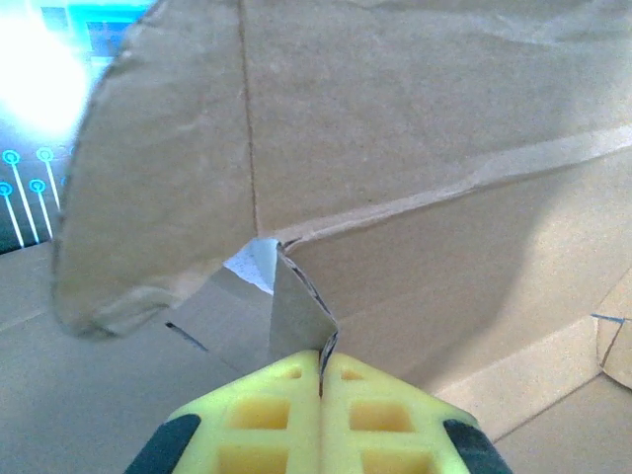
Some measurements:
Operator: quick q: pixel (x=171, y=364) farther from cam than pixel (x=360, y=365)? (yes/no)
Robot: yes
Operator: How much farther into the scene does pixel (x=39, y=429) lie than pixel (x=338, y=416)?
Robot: 19.3 cm
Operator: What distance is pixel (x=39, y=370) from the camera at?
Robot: 30.3 cm
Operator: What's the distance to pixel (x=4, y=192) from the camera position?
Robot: 48.6 cm
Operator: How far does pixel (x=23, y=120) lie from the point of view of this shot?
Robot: 46.8 cm
